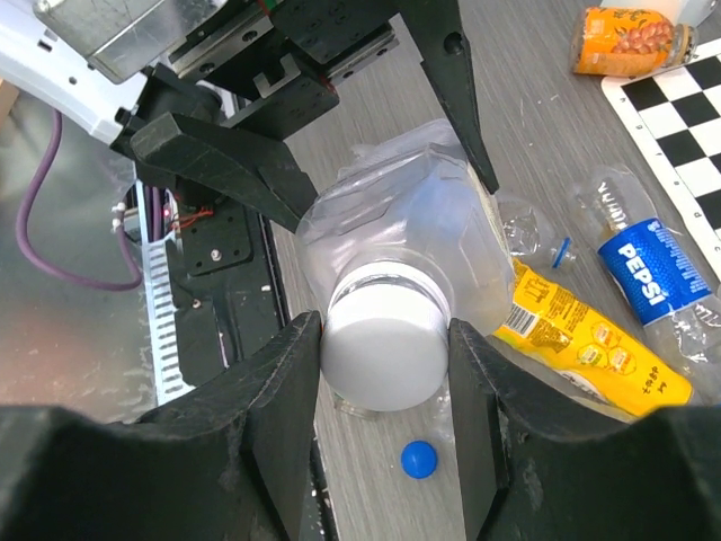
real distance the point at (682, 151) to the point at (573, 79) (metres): 0.138
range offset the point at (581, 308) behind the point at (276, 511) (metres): 0.274
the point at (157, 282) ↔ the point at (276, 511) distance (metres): 0.464
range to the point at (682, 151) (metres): 0.468
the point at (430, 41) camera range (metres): 0.178
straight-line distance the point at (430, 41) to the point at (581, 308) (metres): 0.266
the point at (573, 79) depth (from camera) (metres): 0.520
